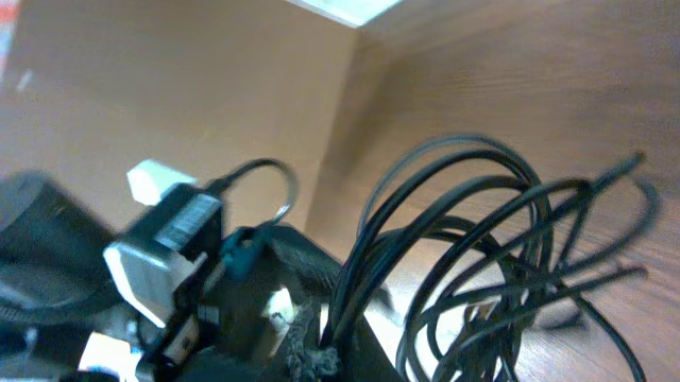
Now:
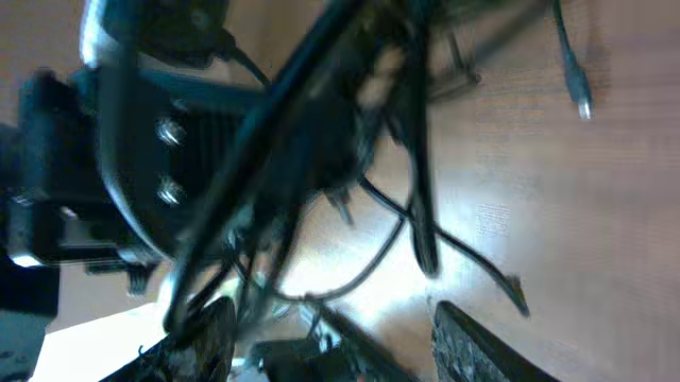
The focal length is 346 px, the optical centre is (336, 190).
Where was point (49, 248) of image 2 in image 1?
on the gripper
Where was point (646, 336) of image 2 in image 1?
out of view
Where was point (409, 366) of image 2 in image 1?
out of view
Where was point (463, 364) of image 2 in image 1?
on the gripper
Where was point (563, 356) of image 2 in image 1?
out of view
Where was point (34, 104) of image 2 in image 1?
moved
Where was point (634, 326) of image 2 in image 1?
out of view
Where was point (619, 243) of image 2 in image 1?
out of view
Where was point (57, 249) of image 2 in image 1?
on the gripper
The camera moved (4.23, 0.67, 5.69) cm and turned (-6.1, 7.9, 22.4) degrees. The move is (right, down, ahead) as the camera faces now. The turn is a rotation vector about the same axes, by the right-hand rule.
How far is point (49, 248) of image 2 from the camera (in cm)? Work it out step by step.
Same point in image 1: it moves with the camera, so can't triangulate
Depth by eye ~ 10.3 cm
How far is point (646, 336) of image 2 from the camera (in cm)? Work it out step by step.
Same point in image 1: out of view, so can't triangulate
Depth by eye ~ 21.8 cm
